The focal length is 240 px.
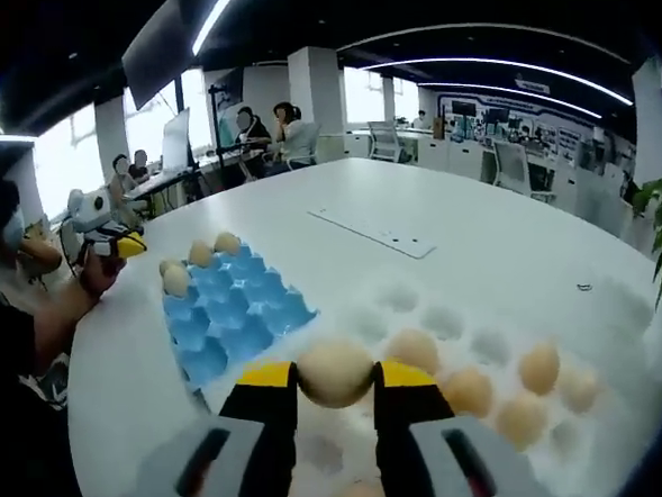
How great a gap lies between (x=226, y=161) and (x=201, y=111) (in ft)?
8.503

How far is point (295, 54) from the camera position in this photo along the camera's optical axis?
3346 millimetres

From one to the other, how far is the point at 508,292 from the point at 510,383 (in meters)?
0.165

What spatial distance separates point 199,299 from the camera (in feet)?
0.742

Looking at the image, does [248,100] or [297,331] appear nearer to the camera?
[297,331]

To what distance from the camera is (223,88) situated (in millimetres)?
1540

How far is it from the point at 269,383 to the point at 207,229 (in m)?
0.502

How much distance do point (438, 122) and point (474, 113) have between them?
3095 millimetres

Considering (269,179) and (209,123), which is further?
(209,123)

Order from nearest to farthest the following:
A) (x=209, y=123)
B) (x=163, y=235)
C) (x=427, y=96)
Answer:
1. (x=163, y=235)
2. (x=209, y=123)
3. (x=427, y=96)

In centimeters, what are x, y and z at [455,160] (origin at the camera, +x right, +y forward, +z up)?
(130.7, 212.4, 93.9)

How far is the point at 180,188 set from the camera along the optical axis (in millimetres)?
1791

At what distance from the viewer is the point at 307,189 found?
692mm

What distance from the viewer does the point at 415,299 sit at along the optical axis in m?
0.220

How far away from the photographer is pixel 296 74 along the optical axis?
3.582 meters

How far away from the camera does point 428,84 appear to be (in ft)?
17.092

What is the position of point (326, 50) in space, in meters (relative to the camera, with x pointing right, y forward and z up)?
(-0.113, 3.303, 3.753)

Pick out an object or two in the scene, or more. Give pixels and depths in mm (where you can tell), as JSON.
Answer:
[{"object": "thin flat strip", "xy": [375, 233], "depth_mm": 409}, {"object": "pale clear tray", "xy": [445, 317]}, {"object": "blue egg tray", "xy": [237, 312], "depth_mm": 227}, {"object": "tan egg", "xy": [335, 371], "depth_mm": 93}]
